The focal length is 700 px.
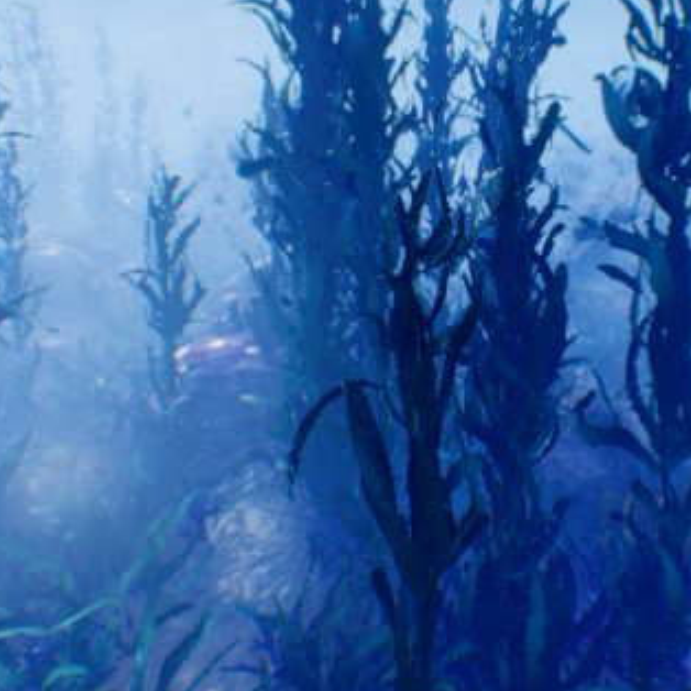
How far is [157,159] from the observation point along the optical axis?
2363 cm

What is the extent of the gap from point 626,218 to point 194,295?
738 cm

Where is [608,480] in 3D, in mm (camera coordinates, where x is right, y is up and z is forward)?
(2944, -1476, 7785)

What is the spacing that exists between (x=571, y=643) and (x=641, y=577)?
2.65ft

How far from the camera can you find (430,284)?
58.7 feet

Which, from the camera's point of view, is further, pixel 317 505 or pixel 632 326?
pixel 317 505

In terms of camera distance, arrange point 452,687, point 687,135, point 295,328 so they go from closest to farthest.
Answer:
point 452,687 → point 687,135 → point 295,328

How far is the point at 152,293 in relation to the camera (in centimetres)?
797

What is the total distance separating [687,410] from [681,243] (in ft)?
4.09

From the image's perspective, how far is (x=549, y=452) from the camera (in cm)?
819

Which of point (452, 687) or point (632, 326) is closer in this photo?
point (452, 687)

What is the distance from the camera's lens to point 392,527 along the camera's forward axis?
11.1 feet

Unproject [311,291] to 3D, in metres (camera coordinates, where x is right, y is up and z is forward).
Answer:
(-0.25, 0.50, 6.21)

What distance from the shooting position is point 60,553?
6.56 m

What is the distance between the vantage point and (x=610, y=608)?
205 inches

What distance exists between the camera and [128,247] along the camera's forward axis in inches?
975

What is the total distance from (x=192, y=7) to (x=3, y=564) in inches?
1831

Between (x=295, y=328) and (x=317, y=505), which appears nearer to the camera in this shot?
(x=295, y=328)

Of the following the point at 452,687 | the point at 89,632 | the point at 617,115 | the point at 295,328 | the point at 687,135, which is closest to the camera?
the point at 452,687

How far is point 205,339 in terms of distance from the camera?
10125 mm

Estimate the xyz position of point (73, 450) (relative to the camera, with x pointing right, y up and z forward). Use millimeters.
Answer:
(-3079, -1105, 9473)

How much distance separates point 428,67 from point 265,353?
4.28 meters

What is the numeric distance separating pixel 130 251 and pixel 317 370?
18932mm
